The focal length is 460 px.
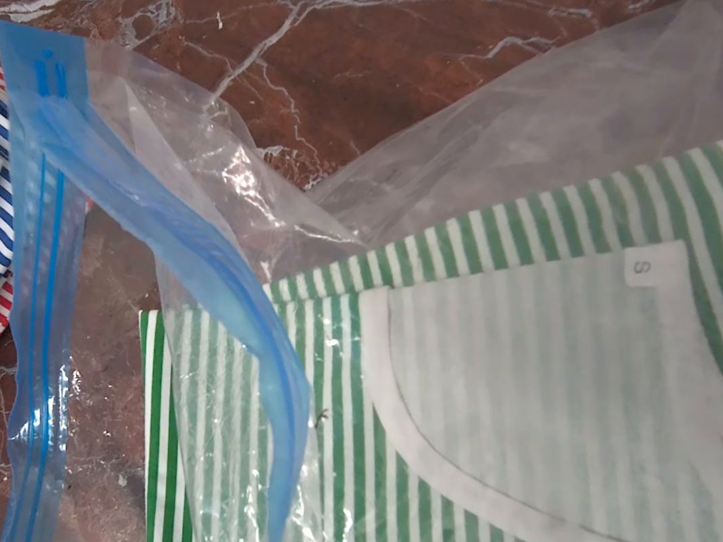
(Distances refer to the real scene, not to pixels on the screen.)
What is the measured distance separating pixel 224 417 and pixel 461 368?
11.5cm

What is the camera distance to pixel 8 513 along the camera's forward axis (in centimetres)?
22.8

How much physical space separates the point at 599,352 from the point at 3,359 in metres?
0.334

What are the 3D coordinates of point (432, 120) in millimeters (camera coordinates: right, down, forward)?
(32, -71, 260)

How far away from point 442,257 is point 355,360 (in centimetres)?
6.1

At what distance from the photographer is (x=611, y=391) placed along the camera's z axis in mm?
207

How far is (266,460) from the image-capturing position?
211 mm

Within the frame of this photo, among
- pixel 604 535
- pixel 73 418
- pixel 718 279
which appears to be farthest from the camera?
pixel 73 418

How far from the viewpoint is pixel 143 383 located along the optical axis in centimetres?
23.7

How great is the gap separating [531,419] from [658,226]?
9.1cm

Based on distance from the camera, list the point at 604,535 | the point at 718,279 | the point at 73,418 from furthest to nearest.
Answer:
the point at 73,418
the point at 718,279
the point at 604,535

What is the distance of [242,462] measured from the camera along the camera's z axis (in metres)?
0.211

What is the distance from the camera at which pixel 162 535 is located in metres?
0.210

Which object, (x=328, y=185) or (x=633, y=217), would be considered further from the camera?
(x=328, y=185)

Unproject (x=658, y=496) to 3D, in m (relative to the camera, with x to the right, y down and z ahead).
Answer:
(0.110, 0.082, 0.195)

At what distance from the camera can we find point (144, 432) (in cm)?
23.1

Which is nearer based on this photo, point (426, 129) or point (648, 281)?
point (648, 281)

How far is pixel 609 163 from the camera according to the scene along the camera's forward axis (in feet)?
0.780

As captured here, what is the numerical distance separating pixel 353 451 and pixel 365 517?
0.028 m

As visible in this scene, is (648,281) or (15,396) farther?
(15,396)

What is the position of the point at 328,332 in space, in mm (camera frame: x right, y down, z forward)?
(-18, 29, 228)

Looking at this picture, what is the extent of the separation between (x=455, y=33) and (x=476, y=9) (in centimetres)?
1.5

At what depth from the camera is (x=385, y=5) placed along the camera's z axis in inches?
11.24
